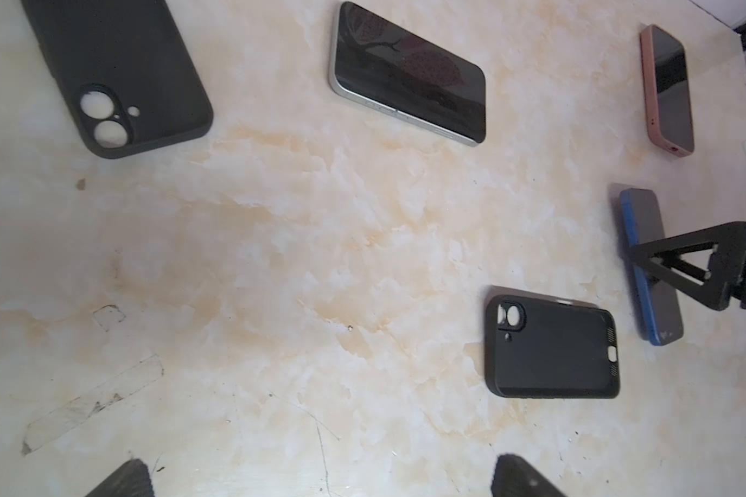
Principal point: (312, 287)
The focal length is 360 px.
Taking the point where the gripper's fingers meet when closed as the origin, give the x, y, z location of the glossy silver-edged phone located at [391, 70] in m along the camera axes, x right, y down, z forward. [0.056, -0.199, 0.188]
